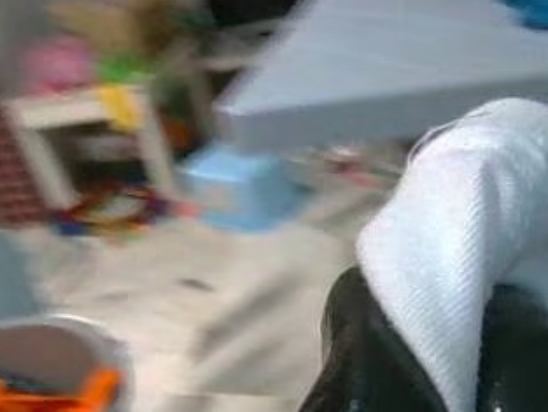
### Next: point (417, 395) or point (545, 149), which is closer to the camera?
point (417, 395)

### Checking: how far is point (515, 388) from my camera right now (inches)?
2.4

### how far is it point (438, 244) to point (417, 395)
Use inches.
0.7

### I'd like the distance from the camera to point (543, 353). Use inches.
2.5

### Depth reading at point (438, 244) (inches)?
2.9

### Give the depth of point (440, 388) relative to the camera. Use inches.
2.5

